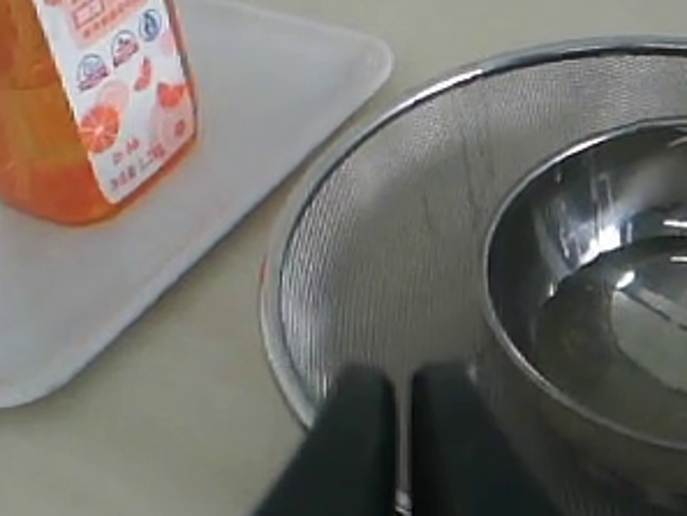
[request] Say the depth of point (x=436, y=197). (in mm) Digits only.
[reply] 413
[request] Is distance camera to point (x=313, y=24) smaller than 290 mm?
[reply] No.
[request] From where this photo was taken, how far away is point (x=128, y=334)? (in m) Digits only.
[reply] 0.443
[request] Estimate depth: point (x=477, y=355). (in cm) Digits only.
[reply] 38.4
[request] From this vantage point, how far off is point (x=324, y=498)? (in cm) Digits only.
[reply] 9.3
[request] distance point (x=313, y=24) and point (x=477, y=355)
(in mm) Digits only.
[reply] 260
